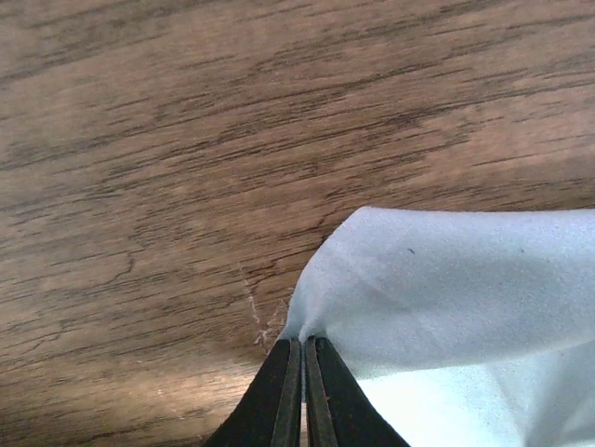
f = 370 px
<question>Depth of the surface at <521, 289> from the viewer? Reply in plain English.</question>
<answer>About 89 millimeters.</answer>
<question>camera to the surface at <261, 49> distance pls
Reply in plain English.</question>
<answer>It's 70 millimeters away.</answer>
<question>Let me know the depth of the surface at <93, 369>. Reply in plain English.</question>
<answer>94 millimeters from the camera.</answer>
<question>Please estimate how far the surface at <362, 22> lies from the surface at <521, 289>. Reply in plain English.</question>
<answer>Close to 72 millimeters.</answer>
<question>what is distance of the surface at <62, 270> to the camera
Reply in plain English.</question>
<answer>84 millimeters or so.</answer>
